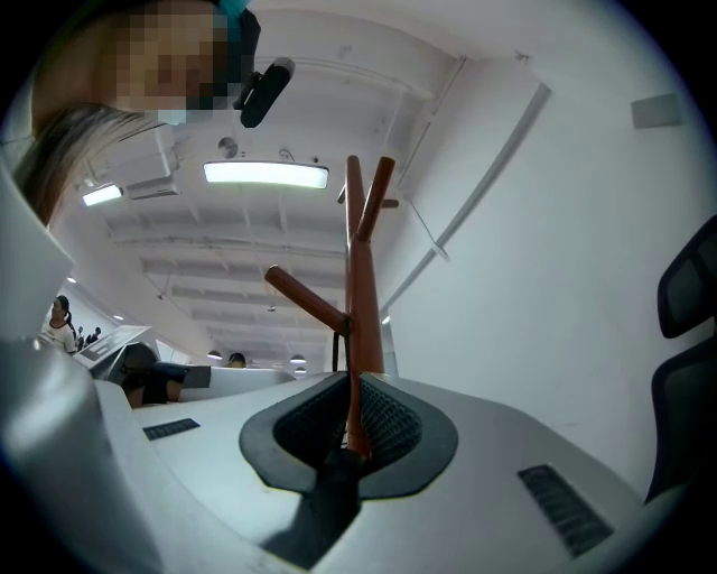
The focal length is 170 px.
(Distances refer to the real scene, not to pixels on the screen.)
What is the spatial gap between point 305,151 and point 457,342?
88.84 inches

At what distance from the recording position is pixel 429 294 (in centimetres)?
124.3

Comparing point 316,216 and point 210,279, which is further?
point 210,279

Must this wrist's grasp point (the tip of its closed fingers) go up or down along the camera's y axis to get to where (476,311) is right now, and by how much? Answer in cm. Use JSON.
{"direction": "down", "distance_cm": 8.3}

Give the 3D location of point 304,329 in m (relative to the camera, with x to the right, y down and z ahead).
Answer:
(-1.706, 1.343, 5.162)

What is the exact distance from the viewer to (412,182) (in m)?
1.444

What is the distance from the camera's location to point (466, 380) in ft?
2.668

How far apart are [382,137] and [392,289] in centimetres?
164.7

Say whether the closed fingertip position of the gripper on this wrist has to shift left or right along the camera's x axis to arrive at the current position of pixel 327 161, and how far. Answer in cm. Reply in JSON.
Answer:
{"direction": "left", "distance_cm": 33.6}

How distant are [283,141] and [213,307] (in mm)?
5144

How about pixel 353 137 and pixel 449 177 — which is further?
pixel 353 137

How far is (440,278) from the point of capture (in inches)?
44.72

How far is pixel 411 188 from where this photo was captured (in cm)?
146.7

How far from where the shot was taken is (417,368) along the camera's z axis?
128.3 centimetres

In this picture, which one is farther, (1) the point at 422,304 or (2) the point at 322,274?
(2) the point at 322,274

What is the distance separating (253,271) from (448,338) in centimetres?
374.8

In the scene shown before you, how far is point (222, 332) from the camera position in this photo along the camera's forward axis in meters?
5.065

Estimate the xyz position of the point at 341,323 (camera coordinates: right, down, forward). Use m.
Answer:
(-0.013, 0.028, 0.129)

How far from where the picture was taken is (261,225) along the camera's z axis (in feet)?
7.716

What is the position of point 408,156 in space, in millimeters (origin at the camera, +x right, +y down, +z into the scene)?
(525, -1360, 1475)

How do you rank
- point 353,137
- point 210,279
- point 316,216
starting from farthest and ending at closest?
point 210,279
point 316,216
point 353,137

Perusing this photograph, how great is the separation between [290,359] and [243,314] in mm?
2140

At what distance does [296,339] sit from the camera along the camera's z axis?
17.435ft

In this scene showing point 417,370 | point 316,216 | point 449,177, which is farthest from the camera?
point 316,216

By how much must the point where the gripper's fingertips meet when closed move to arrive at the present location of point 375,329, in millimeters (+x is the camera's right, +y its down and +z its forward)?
(21, -20, 22)

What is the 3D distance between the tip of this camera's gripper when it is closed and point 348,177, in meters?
0.282

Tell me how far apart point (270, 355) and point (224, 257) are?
4083 millimetres
